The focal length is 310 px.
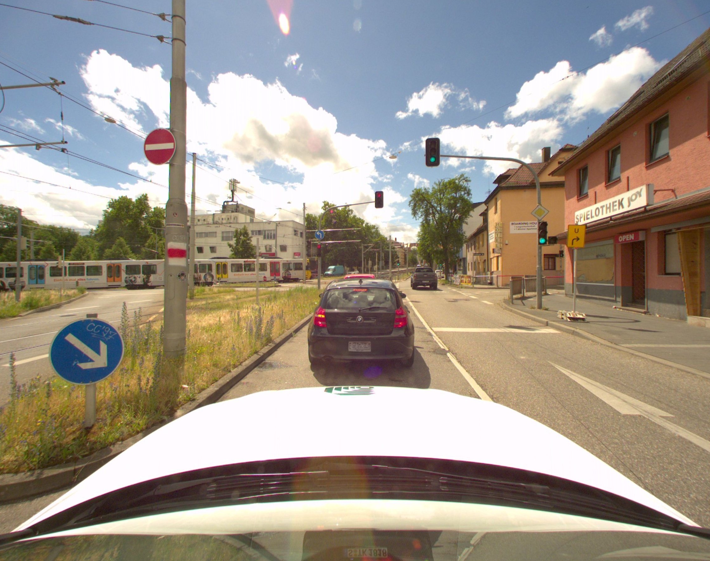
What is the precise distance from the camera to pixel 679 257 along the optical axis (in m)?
8.46

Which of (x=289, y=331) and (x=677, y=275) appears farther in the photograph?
(x=677, y=275)

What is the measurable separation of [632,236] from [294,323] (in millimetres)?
11476

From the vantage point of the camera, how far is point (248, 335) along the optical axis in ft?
21.2

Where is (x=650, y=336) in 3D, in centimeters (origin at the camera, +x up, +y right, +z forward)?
(-117, 635, 686)

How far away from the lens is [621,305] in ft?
37.5

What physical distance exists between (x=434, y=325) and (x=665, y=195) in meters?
7.99

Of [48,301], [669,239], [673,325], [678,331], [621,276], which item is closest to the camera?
[678,331]

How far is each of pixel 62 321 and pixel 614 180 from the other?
65.7 ft

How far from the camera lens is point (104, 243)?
6522 cm

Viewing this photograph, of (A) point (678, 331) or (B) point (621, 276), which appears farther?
(B) point (621, 276)

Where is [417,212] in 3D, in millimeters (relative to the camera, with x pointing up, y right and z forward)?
(8450, 7562, 38048)

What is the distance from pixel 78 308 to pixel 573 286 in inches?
902

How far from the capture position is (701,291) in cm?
830

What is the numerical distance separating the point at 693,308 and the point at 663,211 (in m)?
2.68

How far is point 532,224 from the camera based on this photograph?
85.9ft

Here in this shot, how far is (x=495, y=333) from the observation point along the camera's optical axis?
763 centimetres

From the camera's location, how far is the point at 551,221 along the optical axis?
25.9m

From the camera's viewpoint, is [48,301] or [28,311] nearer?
[28,311]

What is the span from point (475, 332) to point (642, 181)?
326 inches

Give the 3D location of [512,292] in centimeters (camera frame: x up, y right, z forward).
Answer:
(-54, 744, 1488)

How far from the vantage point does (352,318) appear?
14.8ft

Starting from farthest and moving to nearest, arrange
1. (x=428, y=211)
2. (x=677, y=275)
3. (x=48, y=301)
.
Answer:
1. (x=428, y=211)
2. (x=48, y=301)
3. (x=677, y=275)
